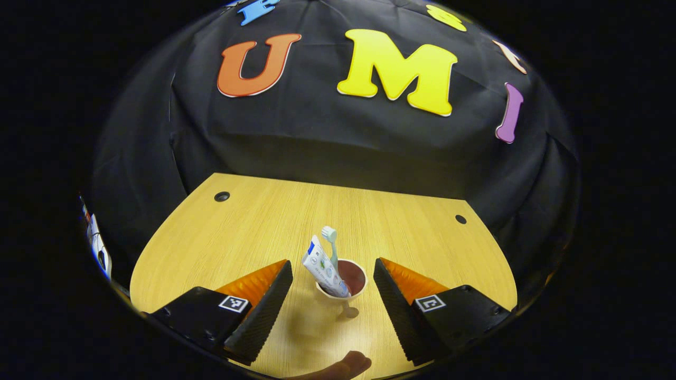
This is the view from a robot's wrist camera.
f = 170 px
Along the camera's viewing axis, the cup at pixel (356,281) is 230 mm out.
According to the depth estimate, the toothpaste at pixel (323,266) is 188 mm from the camera.
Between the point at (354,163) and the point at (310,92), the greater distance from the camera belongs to the point at (354,163).
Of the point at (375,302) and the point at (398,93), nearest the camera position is the point at (375,302).
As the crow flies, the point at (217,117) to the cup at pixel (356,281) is 652 mm.
